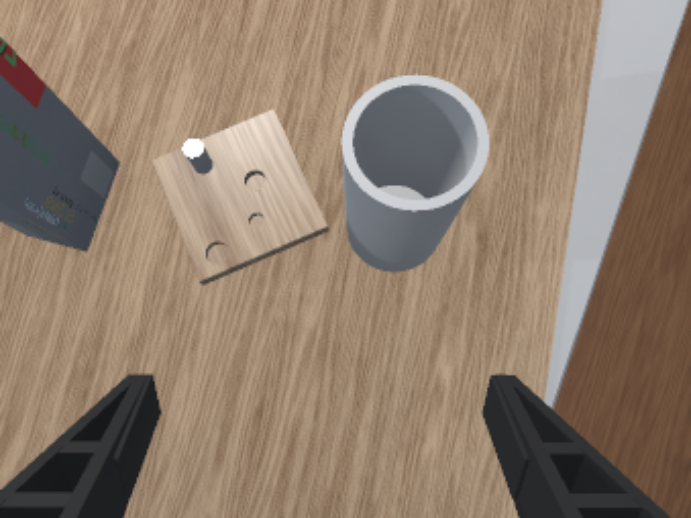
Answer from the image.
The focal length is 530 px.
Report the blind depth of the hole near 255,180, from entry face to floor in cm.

0.7 cm.

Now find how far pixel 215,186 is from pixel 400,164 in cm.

11.0 cm.

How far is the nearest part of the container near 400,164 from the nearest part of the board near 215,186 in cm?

1.0 cm.

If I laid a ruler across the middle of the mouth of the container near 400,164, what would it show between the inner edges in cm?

5.0 cm.

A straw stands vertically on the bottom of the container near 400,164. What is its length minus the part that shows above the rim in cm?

10.0 cm.

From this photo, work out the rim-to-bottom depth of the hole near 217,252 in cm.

0.5 cm.

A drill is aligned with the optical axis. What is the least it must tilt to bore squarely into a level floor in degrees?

15 deg.

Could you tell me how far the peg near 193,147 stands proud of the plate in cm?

2.2 cm.

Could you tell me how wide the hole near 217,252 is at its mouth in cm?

1.4 cm.

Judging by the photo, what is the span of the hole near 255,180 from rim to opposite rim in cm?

1.3 cm.

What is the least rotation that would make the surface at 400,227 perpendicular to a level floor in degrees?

1 deg.

